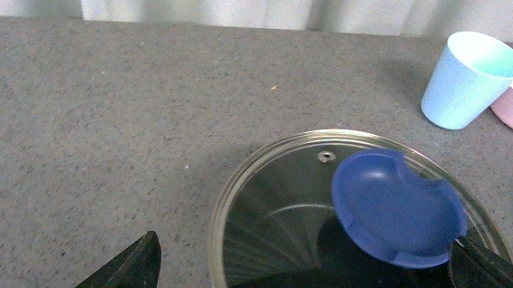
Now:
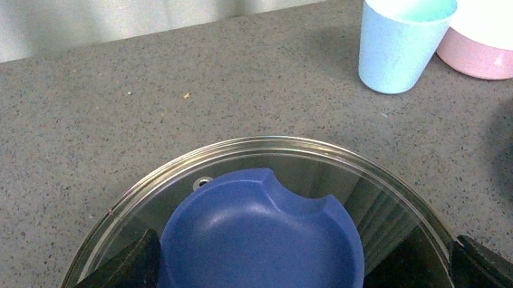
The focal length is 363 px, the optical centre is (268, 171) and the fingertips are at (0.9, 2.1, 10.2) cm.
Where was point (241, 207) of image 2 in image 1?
[380, 174]
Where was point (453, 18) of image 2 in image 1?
out of view
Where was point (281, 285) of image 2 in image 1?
[405, 228]
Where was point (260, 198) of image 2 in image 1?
[392, 171]
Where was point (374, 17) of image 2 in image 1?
[452, 61]
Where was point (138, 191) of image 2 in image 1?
[265, 151]
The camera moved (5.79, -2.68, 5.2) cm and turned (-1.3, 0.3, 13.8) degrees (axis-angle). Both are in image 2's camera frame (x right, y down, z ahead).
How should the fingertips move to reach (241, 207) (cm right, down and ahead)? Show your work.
Match in image 1: (380, 174)
Lens distortion: small
Corrected for the turn = (380, 174) rotated by (1.3, -0.3, -13.8) degrees = (375, 139)
Disparity in x = 375 − 241 = 134 px
Pixels from centre = 375 − 268 = 107 px
Depth = (focal length × move right − pixels from centre × move ahead) ÷ disparity = (363 × 5.79 − 107 × 5.2) ÷ 134 = (2101.77 − 556.4) ÷ 134 = 1545.37 ÷ 134 = 11.5 cm
Right of the camera = (x − centre x) × depth ÷ focal length = (241 − 268) × 11.5 ÷ 363 = -0.9 cm
Down from the camera = (y − centre y) × depth ÷ focal length = (207 − 171) × 11.5 ÷ 363 = 1.1 cm
From the fingertips = (right, down, depth) − fingertips = (-0.9, 1.1, 11.5) − (0.9, 2.1, 10.2) = (-1.8, -1.0, 1.3) cm
Between the fingers? no
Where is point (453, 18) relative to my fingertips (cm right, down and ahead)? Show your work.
Match in image 1: out of view, so can't triangulate
Depth by eye ≈ 28.1 cm
Right of the camera ≈ 14.5 cm
Down from the camera ≈ -12.0 cm
From the fingertips = (right, down, depth) − fingertips = (14.5, -12.0, 28.1) − (0.9, 2.1, 10.2) = (13.6, -14.1, 17.9) cm
Between the fingers? no
